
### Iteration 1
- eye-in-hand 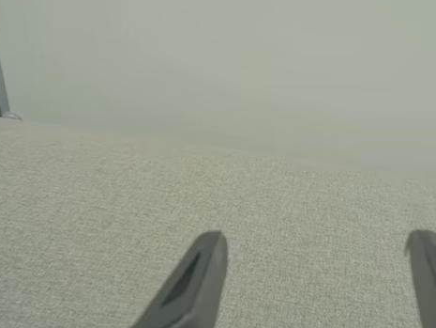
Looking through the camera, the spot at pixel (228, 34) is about 71.9 cm away.
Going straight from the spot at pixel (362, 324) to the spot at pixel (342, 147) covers 51.1 cm.
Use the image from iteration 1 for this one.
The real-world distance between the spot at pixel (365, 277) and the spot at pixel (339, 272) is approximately 1.8 cm.

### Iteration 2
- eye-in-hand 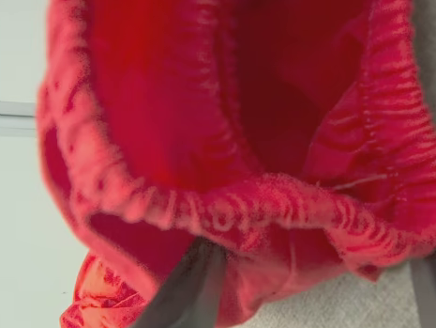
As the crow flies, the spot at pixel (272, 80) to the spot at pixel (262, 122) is 1.2 cm.

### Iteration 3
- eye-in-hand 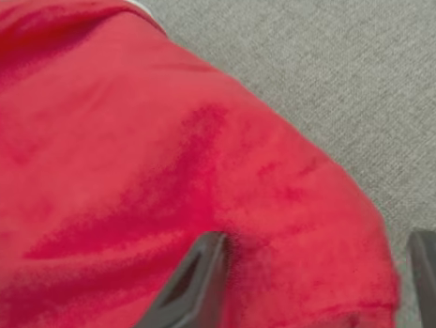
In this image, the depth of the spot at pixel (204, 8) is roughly 16.8 cm.
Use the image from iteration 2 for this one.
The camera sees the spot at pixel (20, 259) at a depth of 104.7 cm.
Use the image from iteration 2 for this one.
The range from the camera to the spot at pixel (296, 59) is 12.3 cm.
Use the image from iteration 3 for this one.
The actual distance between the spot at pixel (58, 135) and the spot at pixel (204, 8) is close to 6.5 cm.
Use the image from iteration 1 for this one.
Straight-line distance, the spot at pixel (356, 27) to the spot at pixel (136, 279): 52.2 cm.
